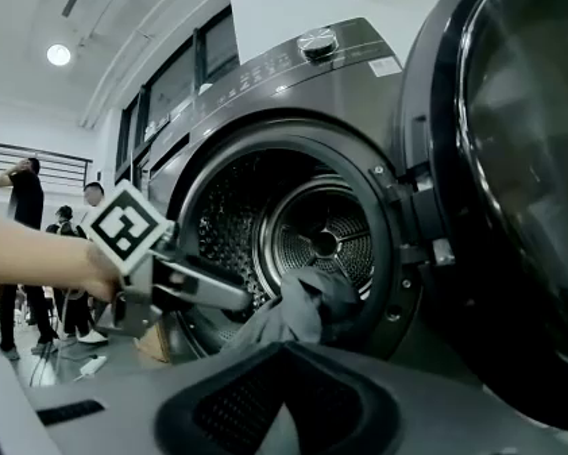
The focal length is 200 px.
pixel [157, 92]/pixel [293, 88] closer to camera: pixel [293, 88]
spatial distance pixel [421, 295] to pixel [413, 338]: 5.4 cm
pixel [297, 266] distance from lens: 78.0 cm
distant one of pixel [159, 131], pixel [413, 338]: pixel [159, 131]
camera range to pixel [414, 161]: 16.7 cm
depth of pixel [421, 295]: 20.1 cm
